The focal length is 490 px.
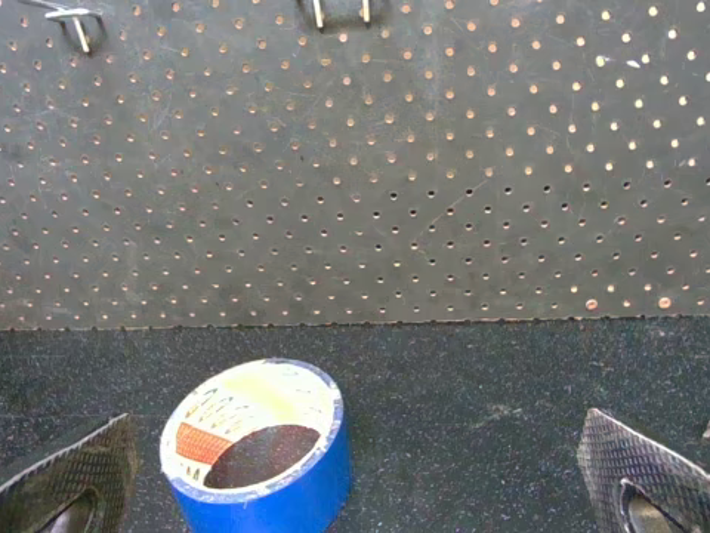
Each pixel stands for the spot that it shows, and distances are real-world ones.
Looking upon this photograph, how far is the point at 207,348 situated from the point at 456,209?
8.41 inches

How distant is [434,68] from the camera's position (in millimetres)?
291

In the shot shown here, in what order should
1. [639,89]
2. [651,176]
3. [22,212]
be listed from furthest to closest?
1. [22,212]
2. [651,176]
3. [639,89]

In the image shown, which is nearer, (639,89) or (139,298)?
(639,89)

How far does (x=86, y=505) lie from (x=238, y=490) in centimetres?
13.9

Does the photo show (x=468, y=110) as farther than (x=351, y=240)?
No

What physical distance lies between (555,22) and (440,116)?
0.264 feet

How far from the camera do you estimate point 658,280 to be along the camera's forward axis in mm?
337

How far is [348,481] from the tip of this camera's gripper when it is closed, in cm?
17.5

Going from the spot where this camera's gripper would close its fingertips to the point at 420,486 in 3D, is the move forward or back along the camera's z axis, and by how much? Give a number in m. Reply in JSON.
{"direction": "forward", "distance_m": 0.154}

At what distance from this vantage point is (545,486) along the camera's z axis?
0.246 meters

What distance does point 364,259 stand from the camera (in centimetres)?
35.5

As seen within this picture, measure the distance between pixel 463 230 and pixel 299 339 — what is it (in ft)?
0.484

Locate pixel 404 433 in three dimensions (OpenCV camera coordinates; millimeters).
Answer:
(29, 98, 285)

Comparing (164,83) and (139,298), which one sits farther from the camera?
(139,298)

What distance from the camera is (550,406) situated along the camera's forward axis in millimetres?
290

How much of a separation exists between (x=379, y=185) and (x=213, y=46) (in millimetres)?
135

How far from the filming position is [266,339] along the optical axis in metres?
0.376

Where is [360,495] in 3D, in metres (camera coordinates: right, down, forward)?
(0.003, 0.120, 0.252)

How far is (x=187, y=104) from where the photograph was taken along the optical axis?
0.318 metres

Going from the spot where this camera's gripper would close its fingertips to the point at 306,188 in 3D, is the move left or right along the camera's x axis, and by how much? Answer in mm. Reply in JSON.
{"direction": "left", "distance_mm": 34}

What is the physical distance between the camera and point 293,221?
1.139 feet

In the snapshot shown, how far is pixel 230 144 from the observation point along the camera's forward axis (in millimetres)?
327

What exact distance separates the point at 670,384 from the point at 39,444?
1.307 feet

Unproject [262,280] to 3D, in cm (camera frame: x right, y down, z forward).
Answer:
(-7.1, 1.1, 37.3)

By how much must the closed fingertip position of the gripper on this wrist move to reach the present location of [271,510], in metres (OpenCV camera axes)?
(-0.037, 0.075, 0.110)

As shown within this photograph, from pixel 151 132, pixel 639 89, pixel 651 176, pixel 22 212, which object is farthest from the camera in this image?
pixel 22 212
